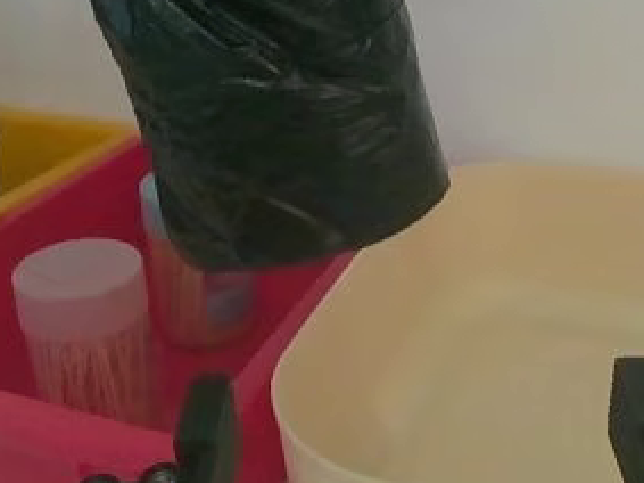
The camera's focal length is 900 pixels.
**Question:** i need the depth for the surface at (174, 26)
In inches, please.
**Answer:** 6.9 in

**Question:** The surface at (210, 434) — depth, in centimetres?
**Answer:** 15.9 cm

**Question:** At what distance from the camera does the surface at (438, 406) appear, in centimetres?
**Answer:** 41.2 cm

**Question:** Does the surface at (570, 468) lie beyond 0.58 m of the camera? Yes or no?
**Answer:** No

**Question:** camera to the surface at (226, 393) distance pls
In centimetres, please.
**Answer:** 16.7 cm

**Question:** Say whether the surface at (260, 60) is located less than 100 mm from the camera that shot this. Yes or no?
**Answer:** No

